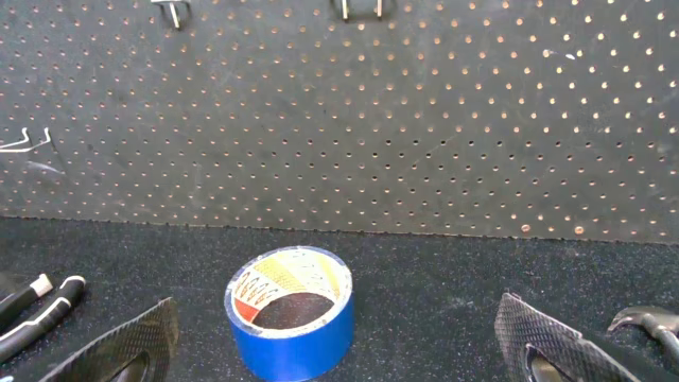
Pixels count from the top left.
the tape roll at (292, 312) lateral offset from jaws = 4 cm to the left
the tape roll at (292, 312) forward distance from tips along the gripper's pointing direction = 14 cm
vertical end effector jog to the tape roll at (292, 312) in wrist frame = 15 cm down
